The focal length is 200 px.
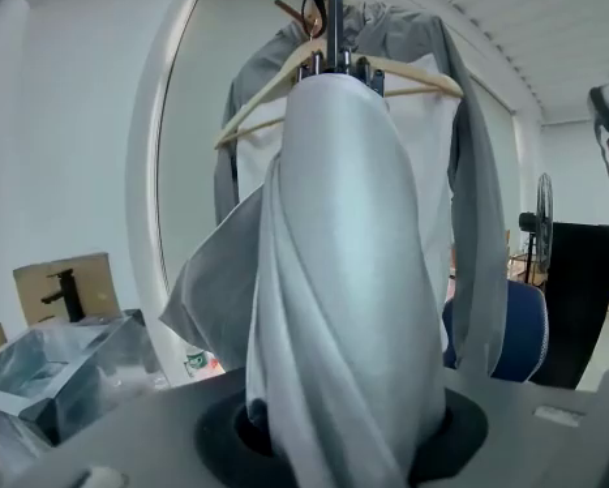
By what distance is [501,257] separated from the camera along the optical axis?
0.19m

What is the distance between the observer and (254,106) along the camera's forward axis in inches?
13.38

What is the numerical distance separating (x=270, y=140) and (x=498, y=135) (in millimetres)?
2611

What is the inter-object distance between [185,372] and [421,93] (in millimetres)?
1183

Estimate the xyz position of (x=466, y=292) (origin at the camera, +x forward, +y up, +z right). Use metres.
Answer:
(0.266, -0.085, 0.282)

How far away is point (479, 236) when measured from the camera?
222mm

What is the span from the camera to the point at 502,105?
4.637 feet

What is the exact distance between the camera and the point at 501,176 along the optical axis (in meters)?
1.44

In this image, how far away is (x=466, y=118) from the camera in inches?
7.58

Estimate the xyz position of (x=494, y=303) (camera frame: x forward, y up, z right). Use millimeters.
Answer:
(199, -86, 278)

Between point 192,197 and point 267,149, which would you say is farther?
point 192,197

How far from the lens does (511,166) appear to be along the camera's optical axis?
1.52 meters

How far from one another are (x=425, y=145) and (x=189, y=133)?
97.0 cm

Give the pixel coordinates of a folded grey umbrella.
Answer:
(344,317)

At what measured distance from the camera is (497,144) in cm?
139.3

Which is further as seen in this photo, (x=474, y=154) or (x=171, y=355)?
(x=171, y=355)

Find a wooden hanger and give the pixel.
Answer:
(411, 72)

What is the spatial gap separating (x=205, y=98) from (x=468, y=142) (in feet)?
3.49

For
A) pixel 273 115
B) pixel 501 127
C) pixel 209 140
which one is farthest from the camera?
pixel 501 127
